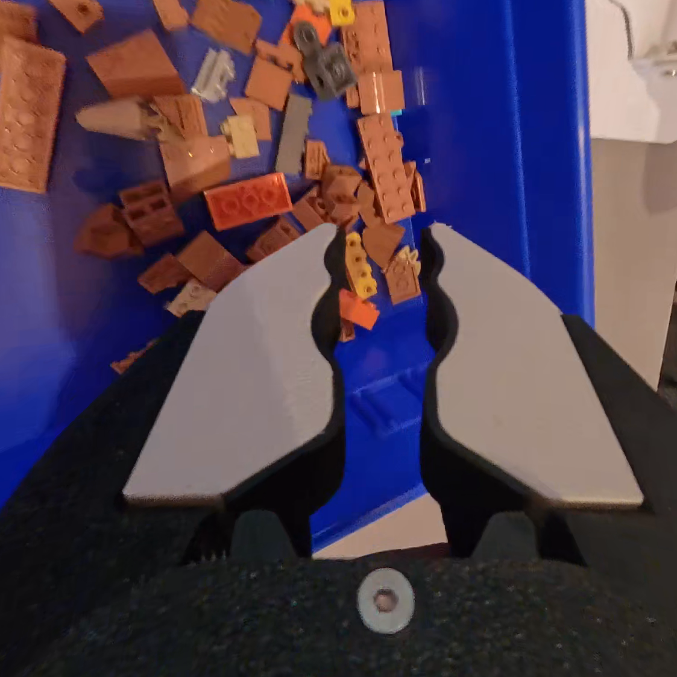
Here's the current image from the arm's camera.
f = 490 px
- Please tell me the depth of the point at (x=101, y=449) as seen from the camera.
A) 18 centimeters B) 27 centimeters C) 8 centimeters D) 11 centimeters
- C)
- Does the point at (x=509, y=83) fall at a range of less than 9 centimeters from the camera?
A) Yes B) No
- B)
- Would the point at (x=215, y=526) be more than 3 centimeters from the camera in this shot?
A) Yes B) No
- A)
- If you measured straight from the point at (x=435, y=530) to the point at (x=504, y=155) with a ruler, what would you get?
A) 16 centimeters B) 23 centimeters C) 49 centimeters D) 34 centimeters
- B)
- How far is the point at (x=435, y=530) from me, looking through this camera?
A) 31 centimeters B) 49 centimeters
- A)
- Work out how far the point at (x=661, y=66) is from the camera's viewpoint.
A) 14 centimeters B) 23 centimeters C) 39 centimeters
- B)
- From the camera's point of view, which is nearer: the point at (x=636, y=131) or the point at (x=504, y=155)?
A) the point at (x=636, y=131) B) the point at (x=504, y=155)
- B)
